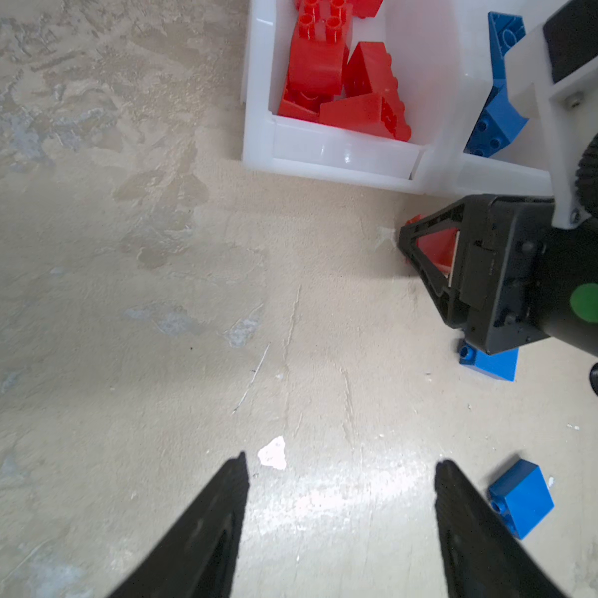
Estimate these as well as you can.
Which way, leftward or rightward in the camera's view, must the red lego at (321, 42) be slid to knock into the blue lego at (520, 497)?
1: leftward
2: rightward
2
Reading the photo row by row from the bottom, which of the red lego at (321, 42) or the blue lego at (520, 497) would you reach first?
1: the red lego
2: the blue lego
2
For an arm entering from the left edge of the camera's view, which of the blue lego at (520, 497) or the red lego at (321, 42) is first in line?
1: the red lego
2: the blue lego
1
